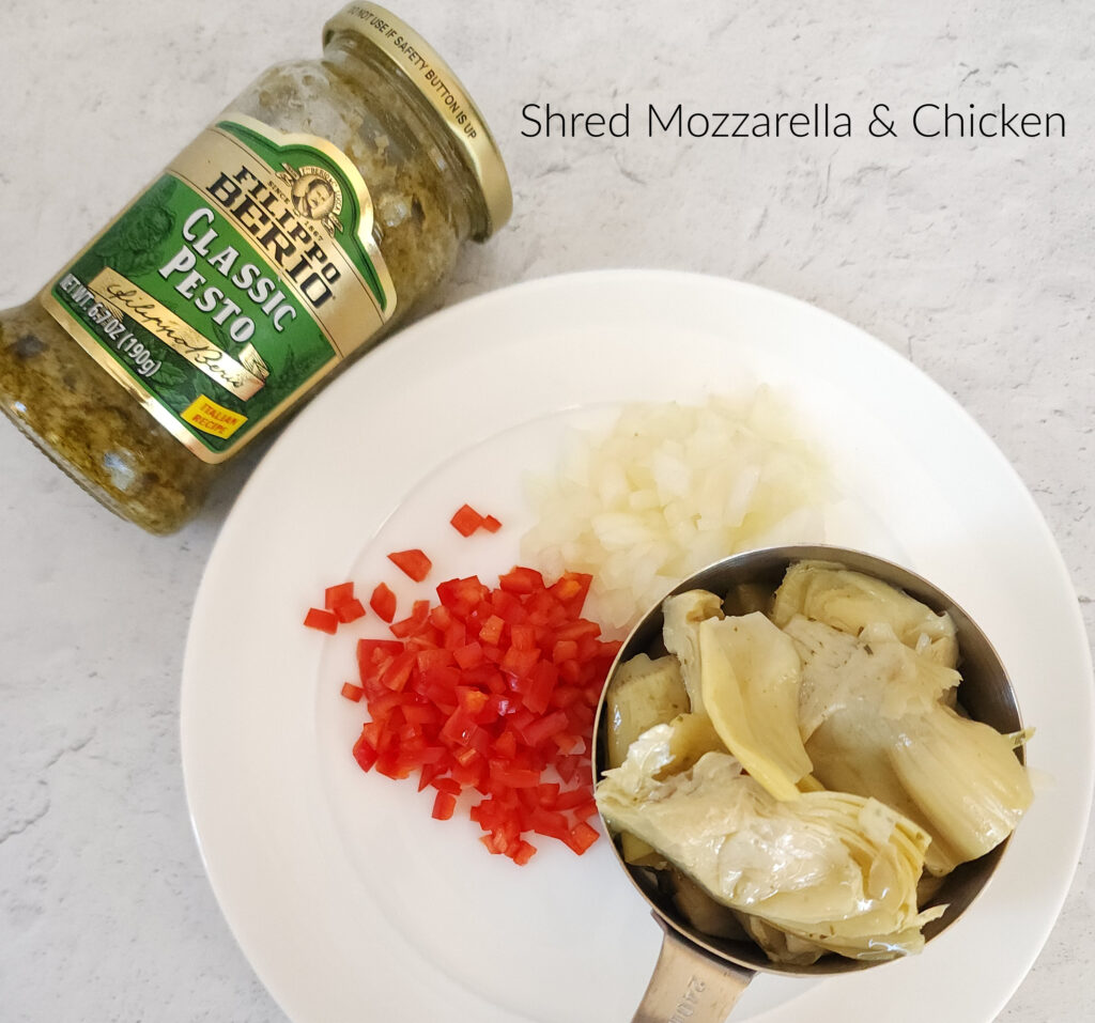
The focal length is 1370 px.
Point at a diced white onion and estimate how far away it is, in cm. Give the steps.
Pixel: (673, 497)
Opposite edges: (521, 554), (811, 449)
Span in the image = sqrt((811 - 521)**2 + (554 - 449)**2) = 308 px
Physical span ~ 7.1 cm
Depth = focal length * physical span / span in the image = 1370 * 7.1 / 308 = 31.6 cm
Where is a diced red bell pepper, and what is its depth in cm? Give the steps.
Pixel: (490, 706)
Opposite edges: (394, 559), (577, 852)
Span in the image = sqrt((577 - 394)**2 + (852 - 559)**2) = 345 px
Physical span ~ 7.8 cm
Depth = focal length * physical span / span in the image = 1370 * 7.8 / 345 = 31.0 cm
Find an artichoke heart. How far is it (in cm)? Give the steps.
Pixel: (774, 848)
Opposite edges: (603, 779), (922, 917)
Span in the image = sqrt((922 - 603)**2 + (917 - 779)**2) = 348 px
Physical span ~ 6.3 cm
Depth = focal length * physical span / span in the image = 1370 * 6.3 / 348 = 24.8 cm
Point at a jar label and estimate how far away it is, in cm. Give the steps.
Pixel: (232, 282)
Opposite edges: (124, 384), (354, 168)
Span in the image = sqrt((354 - 124)**2 + (384 - 168)**2) = 316 px
Physical span ~ 6.6 cm
Depth = focal length * physical span / span in the image = 1370 * 6.6 / 316 = 28.6 cm
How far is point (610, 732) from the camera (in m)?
0.29
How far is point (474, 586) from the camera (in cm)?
31.2
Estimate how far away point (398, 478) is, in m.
0.32
